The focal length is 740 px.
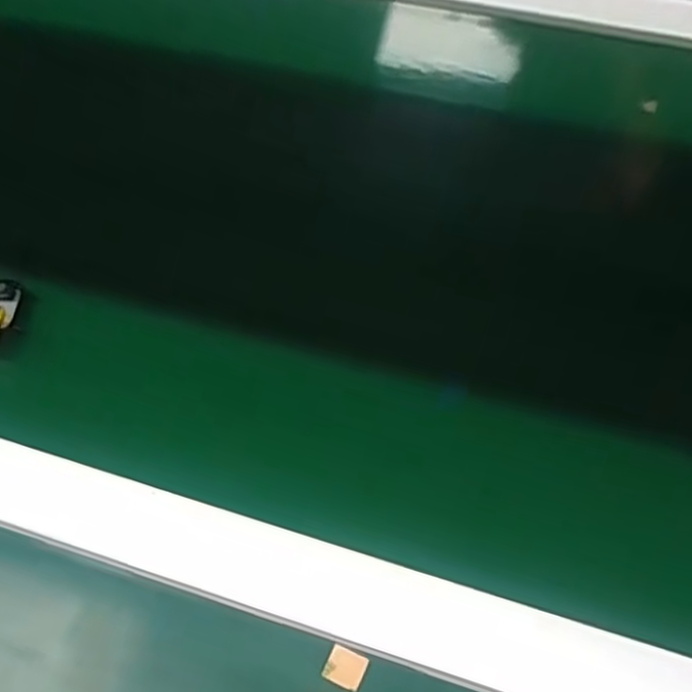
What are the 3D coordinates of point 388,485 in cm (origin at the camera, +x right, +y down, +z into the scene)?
(4.0, 14.6, 74.7)

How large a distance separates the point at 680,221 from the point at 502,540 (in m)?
0.560

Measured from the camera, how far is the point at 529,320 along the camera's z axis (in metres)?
1.158

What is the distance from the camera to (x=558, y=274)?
45.03 inches

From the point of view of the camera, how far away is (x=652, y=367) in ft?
3.600

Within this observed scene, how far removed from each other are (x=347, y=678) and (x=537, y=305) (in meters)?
0.923

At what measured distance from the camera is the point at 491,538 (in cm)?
71.4

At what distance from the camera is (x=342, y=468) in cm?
74.9

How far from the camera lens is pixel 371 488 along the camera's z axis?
2.442 feet

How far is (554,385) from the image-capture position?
3.778 ft

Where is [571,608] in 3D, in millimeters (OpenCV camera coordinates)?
(199, 241, 672)

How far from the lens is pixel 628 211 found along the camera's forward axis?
3.623ft

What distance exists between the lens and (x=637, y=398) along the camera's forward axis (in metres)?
1.105

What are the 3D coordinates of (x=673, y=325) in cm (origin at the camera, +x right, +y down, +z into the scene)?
(42.4, -1.2, 108.6)
